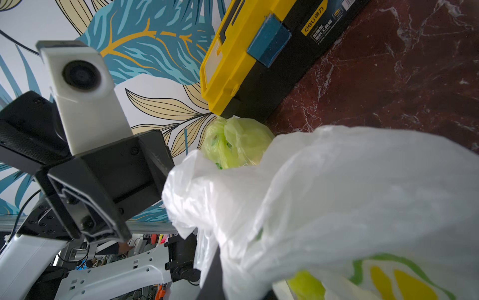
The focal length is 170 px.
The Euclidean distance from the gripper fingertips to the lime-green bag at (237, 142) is 25.0 cm.
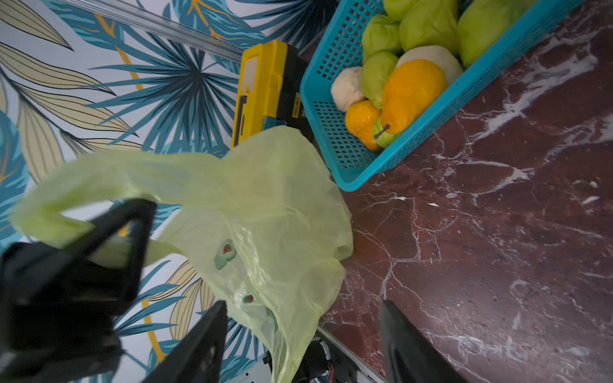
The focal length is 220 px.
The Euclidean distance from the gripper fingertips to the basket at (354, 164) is 31.1 cm.
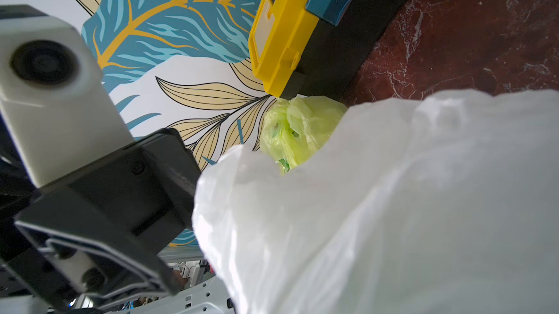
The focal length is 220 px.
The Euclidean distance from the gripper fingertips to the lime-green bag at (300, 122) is 25.4 cm.
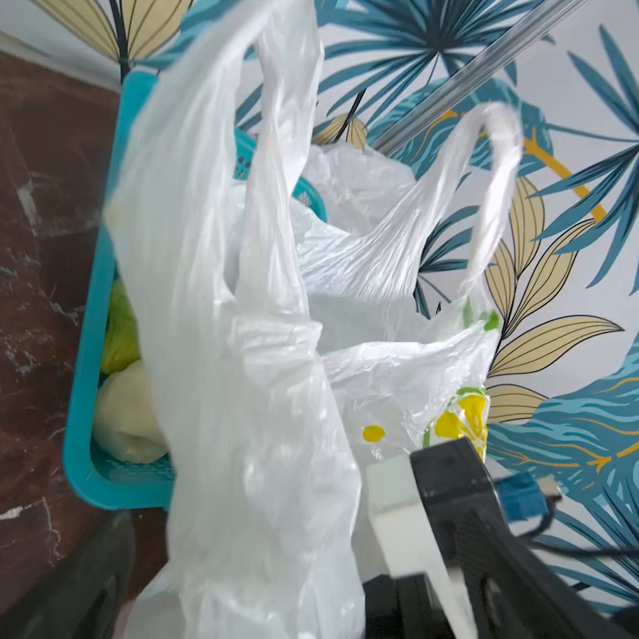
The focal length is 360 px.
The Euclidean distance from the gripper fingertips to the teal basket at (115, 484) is 16.8 cm.
